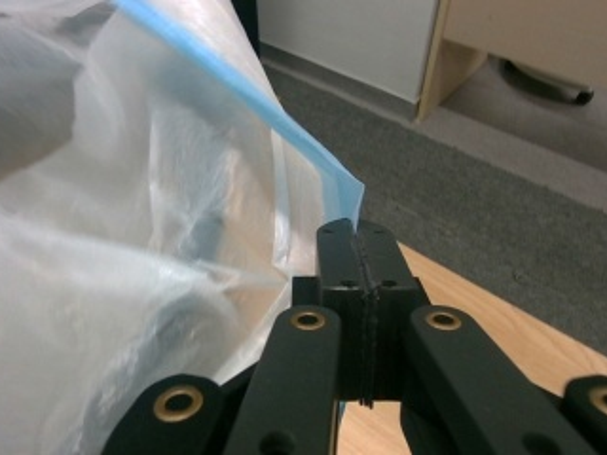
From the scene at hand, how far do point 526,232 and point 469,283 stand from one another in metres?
0.917

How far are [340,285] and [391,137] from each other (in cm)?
148.0

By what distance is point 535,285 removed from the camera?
1.070 meters

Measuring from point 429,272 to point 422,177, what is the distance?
988 mm

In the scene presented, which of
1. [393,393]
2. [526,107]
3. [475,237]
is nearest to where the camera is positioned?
[393,393]

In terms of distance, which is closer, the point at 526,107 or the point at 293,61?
the point at 526,107

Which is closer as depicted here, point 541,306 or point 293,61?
point 541,306

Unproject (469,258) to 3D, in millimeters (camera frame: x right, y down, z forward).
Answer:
(462, 87, 1134)

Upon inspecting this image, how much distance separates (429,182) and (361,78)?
0.548 m

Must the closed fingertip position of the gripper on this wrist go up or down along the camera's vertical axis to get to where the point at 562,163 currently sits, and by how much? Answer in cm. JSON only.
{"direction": "up", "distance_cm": 22.2}

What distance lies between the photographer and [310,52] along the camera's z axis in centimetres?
169.1

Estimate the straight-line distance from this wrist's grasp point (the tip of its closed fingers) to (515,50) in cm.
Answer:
136.7

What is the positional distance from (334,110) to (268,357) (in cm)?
161.4

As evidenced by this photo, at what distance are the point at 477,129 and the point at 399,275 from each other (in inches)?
62.58

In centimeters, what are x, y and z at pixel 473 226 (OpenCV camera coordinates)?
(50.3, -0.3, 120.6)

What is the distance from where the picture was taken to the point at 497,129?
1496 millimetres

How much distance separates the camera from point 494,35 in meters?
1.218

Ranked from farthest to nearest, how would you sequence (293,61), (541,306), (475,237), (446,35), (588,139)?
(293,61)
(588,139)
(446,35)
(475,237)
(541,306)

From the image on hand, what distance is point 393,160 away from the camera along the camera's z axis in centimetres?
140.6

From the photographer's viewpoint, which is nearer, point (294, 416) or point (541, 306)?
point (294, 416)

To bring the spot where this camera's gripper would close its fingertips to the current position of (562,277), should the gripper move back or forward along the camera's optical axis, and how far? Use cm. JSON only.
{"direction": "forward", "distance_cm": 96.8}

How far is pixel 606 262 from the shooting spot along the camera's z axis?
110.8 cm

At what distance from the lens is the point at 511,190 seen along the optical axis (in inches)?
50.99

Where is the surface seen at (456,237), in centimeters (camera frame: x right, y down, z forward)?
(44.2, 3.0, 118.1)

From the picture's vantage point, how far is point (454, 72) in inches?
61.71

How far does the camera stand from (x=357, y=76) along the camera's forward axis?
160.9 centimetres

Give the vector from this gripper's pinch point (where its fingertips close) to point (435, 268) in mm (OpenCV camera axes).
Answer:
(124, 36, 309)
